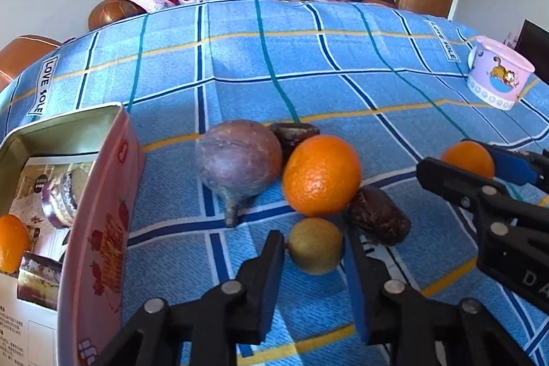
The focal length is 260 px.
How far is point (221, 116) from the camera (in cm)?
19.8
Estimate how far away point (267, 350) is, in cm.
9.5
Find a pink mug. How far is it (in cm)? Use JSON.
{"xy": [500, 73], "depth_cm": 26.6}
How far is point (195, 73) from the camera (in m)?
0.239
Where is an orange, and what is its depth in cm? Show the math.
Position in the image: (321, 176)
Edge pixels: (304, 214), (341, 139)
Size in the image = √((341 - 304)² + (214 - 139)²) = 84 px
Physical size ≈ 4.4 cm
Depth = focal length · physical size / size in the image = 260 · 4.4 / 84 = 13.6 cm
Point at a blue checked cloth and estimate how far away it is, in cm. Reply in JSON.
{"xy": [373, 75], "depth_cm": 28.4}
